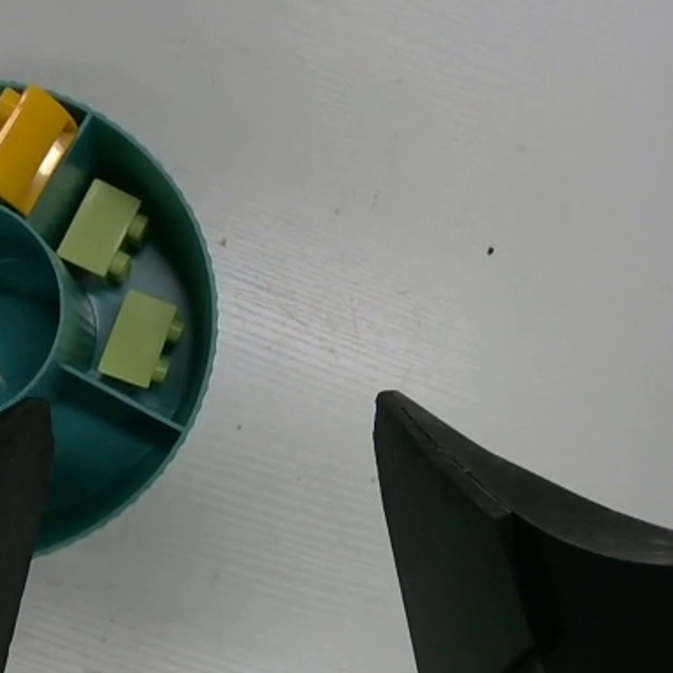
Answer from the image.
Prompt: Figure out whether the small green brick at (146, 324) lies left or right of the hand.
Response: left

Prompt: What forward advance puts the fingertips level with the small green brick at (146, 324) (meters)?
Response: around 0.079 metres

